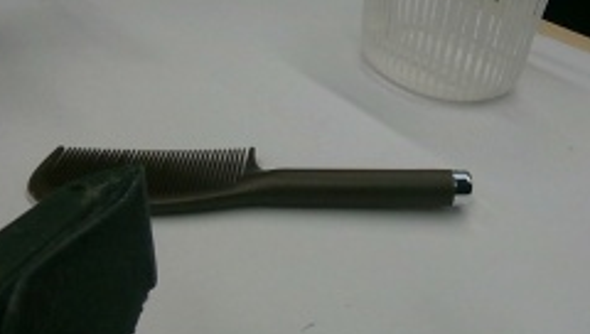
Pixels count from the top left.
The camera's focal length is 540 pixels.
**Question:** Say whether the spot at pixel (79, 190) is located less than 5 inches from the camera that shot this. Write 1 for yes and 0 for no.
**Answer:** 1

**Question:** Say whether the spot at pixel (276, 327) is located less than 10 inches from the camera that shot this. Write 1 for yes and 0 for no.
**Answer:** 1

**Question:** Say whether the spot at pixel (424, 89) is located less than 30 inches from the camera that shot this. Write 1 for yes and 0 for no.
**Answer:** 1

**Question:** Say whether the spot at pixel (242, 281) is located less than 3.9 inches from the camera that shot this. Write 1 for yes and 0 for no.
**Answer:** 0

